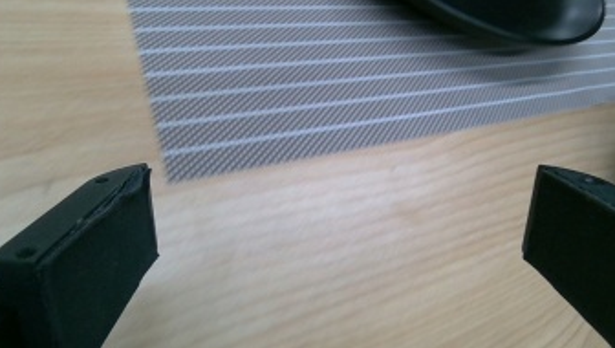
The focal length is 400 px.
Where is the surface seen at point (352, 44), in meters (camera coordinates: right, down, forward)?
(0.024, -0.070, 0.212)

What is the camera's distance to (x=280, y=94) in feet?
0.597

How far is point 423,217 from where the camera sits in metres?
0.175

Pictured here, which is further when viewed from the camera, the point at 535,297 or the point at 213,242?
the point at 535,297

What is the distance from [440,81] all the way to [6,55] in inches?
8.04

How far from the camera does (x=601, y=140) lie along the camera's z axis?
24.2cm

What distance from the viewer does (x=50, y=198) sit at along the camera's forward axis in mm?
132

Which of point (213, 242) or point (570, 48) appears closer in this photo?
point (213, 242)

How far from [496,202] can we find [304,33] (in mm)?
128

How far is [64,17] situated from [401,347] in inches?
7.52

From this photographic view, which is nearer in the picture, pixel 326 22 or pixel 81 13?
pixel 81 13

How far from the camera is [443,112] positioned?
0.687 feet

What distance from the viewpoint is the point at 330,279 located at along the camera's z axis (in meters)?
0.150

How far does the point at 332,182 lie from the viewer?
169 millimetres

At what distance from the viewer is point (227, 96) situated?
0.566 ft

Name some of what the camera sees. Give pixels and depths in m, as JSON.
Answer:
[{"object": "mat", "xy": [328, 55], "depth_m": 0.203}]

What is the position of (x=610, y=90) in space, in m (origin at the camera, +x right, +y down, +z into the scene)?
(0.210, -0.058, 0.273)

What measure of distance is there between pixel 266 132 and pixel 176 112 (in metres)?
0.038
